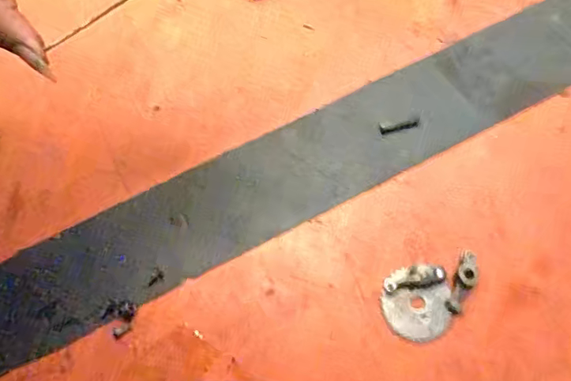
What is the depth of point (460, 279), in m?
0.408
